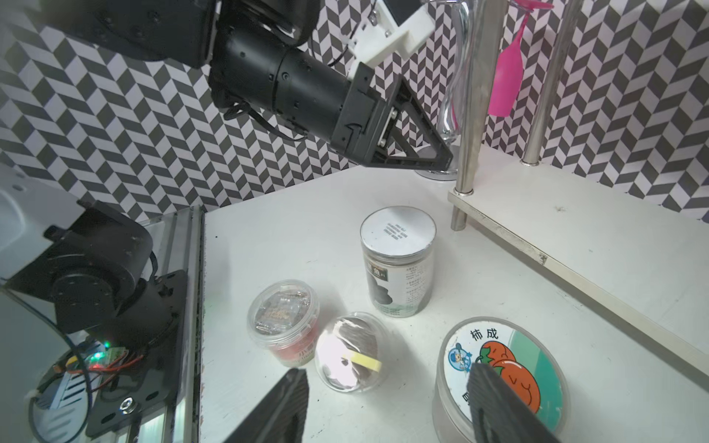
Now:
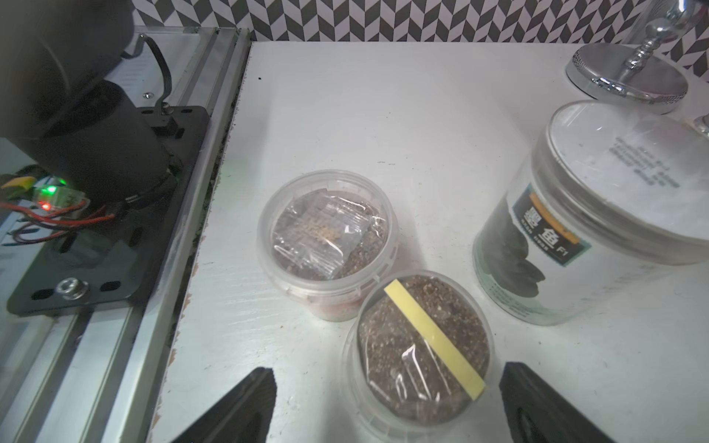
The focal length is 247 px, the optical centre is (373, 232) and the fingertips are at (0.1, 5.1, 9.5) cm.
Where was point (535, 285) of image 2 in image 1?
[389, 295]
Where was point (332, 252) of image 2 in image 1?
[285, 320]
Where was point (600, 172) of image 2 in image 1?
[378, 241]
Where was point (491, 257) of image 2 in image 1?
[372, 290]
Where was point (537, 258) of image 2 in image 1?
[380, 282]
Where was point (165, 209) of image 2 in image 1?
[174, 340]
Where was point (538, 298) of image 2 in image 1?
[393, 301]
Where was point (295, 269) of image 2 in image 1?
[268, 333]
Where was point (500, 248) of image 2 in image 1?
[372, 284]
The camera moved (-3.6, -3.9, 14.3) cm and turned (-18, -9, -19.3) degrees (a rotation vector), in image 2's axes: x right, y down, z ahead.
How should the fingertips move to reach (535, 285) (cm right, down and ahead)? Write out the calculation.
Match in image 1: (389, 295)
Lens distortion: small
Corrected for the turn = (389, 295) rotated by (18, 9, 19.3) degrees = (418, 226)
Shift in x = 418 - 535 = -117 px
Pixels from centre = 418 - 373 = 45 px
Depth = (focal length * move right - pixels from centre * move ahead) / shift = (247 * (-3.6) - 45 * 14.3) / (-117) = (-889.2 - 643.5) / (-117) = -1532.7 / (-117) = 13.1 cm
Right of the camera ≈ 8.5 cm
Down from the camera ≈ 2.6 cm
From the fingertips = (right, down, depth) - fingertips = (8.5, 2.6, 13.1) - (0.1, 5.1, 9.5) = (8.4, -2.5, 3.6) cm
Between the fingers? no
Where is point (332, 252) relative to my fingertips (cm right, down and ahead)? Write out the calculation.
Match in image 1: (285, 320)
Lens distortion: small, but non-square pixels can throw off triangulation
Depth by eye ≈ 11.8 cm
Right of the camera = (x - centre x) * depth / focal length = (332 - 373) * 11.8 / 247 = -2.0 cm
Down from the camera = (y - centre y) * depth / focal length = (252 - 232) * 11.8 / 247 = 1.0 cm
From the fingertips = (right, down, depth) - fingertips = (-2.0, 1.0, 11.8) - (0.1, 5.1, 9.5) = (-2.1, -4.1, 2.3) cm
Between the fingers? no
